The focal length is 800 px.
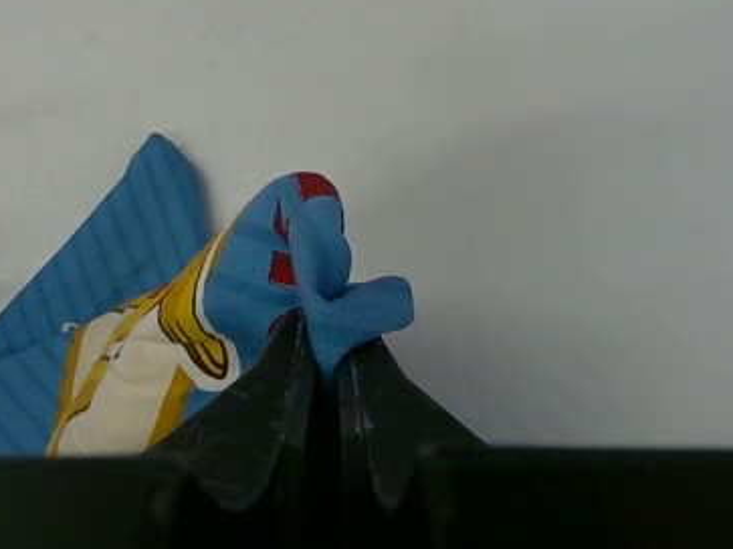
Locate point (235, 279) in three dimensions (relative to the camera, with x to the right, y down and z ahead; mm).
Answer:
(-26, 1, 156)

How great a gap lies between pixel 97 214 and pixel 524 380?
23.1 cm

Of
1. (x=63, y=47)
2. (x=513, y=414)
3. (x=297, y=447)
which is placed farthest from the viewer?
(x=63, y=47)

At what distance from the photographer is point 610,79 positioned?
42.2cm

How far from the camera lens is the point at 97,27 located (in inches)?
16.81

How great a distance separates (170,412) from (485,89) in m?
0.28

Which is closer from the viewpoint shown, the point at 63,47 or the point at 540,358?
the point at 540,358

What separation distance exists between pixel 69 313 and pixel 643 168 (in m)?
0.30

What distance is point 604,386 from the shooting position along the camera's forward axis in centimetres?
39.7

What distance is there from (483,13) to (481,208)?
0.11 m

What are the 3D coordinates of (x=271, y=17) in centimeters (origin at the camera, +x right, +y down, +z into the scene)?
(-5.2, -14.2, 42.8)

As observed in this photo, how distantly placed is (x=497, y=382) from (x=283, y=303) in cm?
26.2

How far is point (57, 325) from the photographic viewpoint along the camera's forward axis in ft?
1.31

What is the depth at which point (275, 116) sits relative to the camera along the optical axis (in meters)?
0.42

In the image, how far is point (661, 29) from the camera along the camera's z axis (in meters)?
0.43

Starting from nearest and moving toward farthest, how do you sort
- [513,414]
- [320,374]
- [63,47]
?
[320,374] < [513,414] < [63,47]

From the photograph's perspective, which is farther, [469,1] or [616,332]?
[469,1]

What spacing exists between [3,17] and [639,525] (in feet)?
1.57

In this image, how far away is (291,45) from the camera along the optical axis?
425 millimetres

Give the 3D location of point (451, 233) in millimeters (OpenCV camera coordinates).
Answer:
(43, -22, 409)

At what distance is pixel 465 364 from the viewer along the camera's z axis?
0.40 metres

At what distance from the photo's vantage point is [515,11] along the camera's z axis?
0.43m

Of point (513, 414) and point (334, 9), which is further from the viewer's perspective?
point (334, 9)
